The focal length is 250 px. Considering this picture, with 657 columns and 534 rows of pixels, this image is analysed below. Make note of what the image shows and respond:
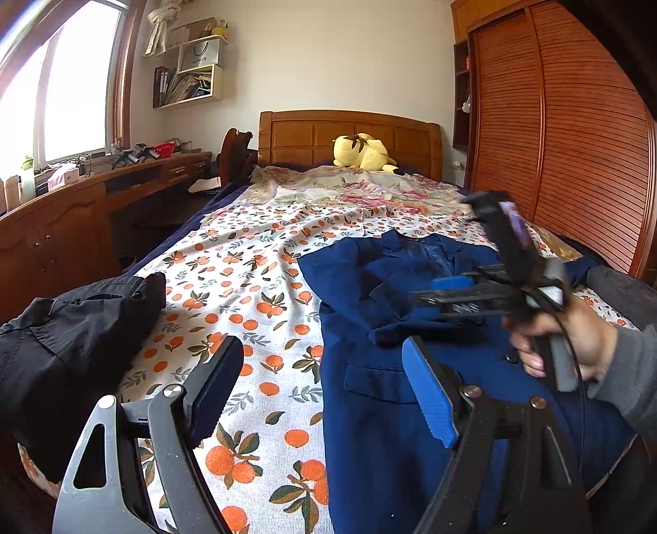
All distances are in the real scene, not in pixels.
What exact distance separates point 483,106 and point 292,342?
1.907 meters

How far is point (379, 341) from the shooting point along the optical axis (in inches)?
11.38

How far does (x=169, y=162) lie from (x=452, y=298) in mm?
1616

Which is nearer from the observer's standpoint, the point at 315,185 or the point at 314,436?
the point at 314,436

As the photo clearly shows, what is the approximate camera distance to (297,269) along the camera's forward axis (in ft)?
1.555

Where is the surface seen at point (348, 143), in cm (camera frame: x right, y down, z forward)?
(18.0, -87.9, 150.8)

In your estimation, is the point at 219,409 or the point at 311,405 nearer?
the point at 219,409

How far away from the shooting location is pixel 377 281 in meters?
0.391

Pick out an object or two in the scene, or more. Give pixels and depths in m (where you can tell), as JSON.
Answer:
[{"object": "wooden desk", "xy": [82, 214]}, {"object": "navy blue jacket", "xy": [381, 410], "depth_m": 0.198}, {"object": "yellow plush toy", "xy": [364, 151], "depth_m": 1.532}, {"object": "orange-print bed sheet", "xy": [255, 296], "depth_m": 0.386}, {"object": "black garment", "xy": [69, 341]}, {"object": "slatted wardrobe", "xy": [575, 136]}]

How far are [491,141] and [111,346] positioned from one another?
1933 mm

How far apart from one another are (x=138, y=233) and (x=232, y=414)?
128.0 cm

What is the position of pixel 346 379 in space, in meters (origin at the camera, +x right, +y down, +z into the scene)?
(0.024, 0.098, 0.229)

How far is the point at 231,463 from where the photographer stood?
0.149 meters

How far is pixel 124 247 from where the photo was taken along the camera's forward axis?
38.07 inches

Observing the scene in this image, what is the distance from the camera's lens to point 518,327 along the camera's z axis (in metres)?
0.175

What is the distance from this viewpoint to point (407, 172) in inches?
63.95

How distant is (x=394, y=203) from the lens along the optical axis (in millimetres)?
1010

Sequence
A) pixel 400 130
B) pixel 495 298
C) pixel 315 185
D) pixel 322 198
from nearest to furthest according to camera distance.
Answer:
pixel 495 298
pixel 322 198
pixel 315 185
pixel 400 130
